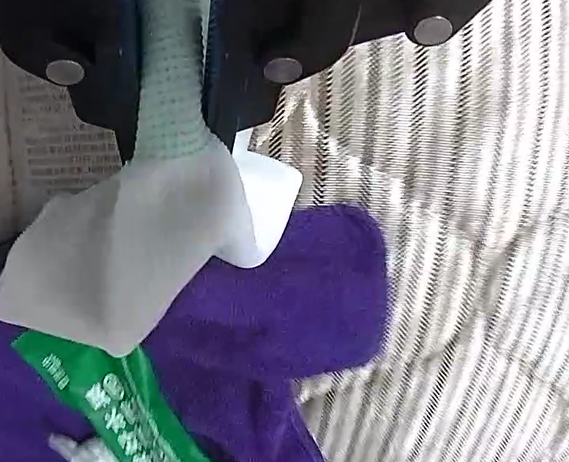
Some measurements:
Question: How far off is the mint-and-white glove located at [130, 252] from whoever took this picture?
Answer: It's roughly 10.5 centimeters from the lens.

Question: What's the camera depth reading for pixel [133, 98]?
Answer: Depth: 8.8 centimeters.

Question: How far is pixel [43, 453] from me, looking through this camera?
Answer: That's 20.8 centimeters.

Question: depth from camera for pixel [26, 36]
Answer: Looks like 6.5 centimeters.

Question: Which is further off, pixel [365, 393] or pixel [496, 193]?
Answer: Probably pixel [365, 393].

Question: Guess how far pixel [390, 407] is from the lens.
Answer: 20.2 centimeters.

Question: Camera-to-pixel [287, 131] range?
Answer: Roughly 16.1 centimeters from the viewpoint.

